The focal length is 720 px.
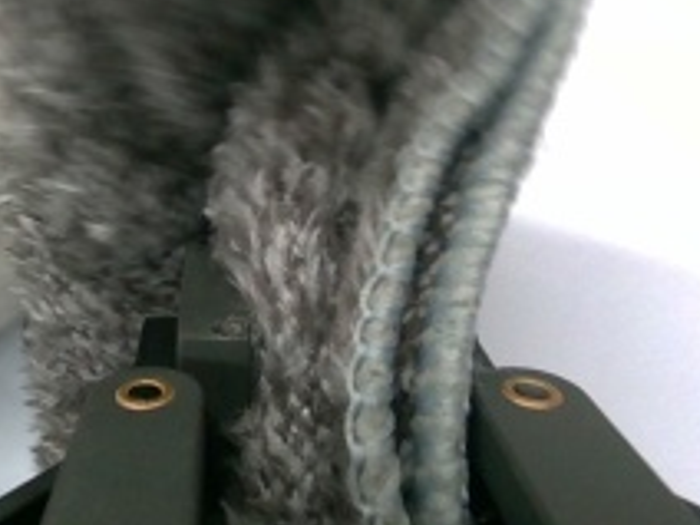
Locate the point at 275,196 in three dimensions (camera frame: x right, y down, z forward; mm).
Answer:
(-9, -8, 85)

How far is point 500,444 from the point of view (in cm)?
7.0

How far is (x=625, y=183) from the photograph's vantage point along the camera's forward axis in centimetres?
17.0

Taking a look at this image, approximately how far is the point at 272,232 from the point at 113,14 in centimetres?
3.7

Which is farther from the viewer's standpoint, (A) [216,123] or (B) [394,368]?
(A) [216,123]

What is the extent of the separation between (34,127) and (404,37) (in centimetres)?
5.9

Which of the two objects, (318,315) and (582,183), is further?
(582,183)

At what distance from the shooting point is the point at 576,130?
17.8 centimetres

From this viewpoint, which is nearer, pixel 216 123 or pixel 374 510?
pixel 374 510

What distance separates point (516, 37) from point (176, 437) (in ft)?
0.168

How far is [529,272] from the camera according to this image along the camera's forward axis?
0.547 ft

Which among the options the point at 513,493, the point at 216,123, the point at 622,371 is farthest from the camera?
the point at 622,371

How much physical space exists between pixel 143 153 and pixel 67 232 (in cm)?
2.1

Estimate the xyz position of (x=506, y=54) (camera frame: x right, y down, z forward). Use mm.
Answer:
(15, -21, 74)

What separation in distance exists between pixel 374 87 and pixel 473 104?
11mm

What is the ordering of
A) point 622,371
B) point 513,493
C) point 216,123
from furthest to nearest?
1. point 622,371
2. point 216,123
3. point 513,493

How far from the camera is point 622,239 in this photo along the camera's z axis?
165 mm

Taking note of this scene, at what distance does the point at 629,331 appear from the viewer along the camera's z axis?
0.158m

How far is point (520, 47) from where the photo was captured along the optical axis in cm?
7.5

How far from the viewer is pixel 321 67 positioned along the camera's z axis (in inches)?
3.32

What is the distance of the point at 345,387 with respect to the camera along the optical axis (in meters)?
0.072

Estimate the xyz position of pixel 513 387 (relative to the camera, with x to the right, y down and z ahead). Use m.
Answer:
(0.017, 0.013, 0.080)

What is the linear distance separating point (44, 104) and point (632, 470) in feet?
0.285
